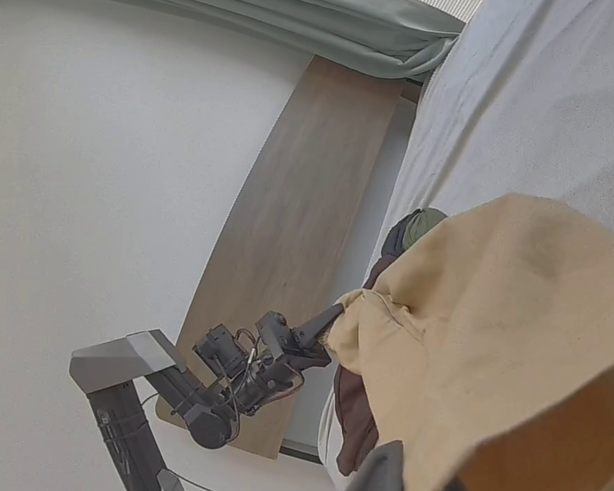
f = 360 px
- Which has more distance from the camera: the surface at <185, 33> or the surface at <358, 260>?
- the surface at <185, 33>
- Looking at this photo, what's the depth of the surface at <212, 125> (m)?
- 1.344 m
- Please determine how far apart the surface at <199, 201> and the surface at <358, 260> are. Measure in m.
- 0.580 m
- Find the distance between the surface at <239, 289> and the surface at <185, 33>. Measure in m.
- 1.159 m
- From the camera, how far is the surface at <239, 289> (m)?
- 1.137 m
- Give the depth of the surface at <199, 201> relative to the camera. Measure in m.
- 1.251 m
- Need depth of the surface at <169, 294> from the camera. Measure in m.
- 1.156 m
